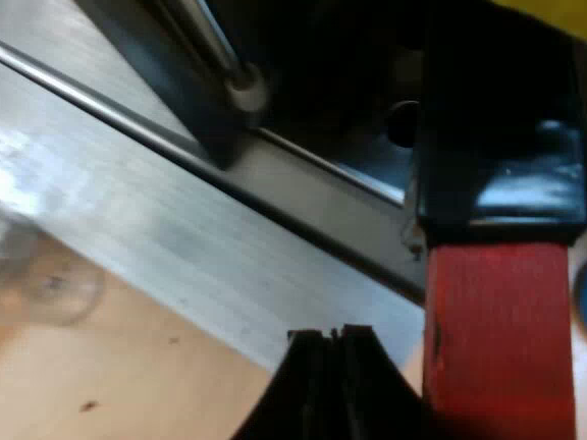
Find the depth of point (312, 246).
0.239 metres
How far do you reckon the handle located at (505, 178) is from the espresso machine located at (183, 244)?
0.184 metres
For point (34, 361) and the espresso machine located at (183, 244), whose distance to the camera is larger?
point (34, 361)
How far is point (244, 380) from where the picture was taken?
0.282 metres
in the picture how much farther away point (85, 25) is than the handle located at (505, 178)
0.194 metres
